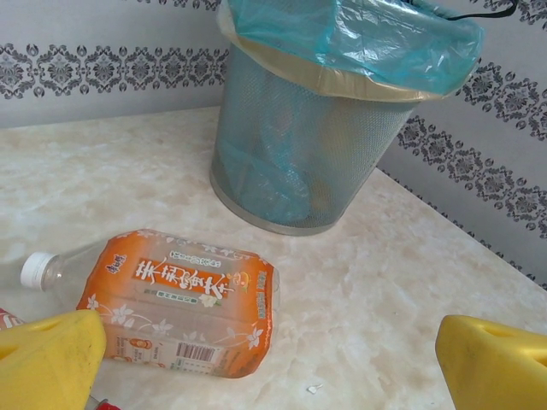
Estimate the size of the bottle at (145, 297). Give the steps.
True size ≈ 19.8 cm
Edges: (21, 272), (271, 323)
Size in pixels = sqrt((271 - 21)^2 + (323 - 272)^2) = 255 px
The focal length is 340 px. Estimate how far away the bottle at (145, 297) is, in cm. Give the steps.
Distance = focal length * true size / size in pixels = 340 * 19.8 / 255 = 26.4 cm
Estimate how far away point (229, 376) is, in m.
0.275
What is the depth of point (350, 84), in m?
0.293
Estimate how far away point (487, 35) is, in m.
0.551
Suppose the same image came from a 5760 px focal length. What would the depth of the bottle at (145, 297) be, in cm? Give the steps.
Distance = focal length * true size / size in pixels = 5760 * 19.8 / 255 = 447.2 cm
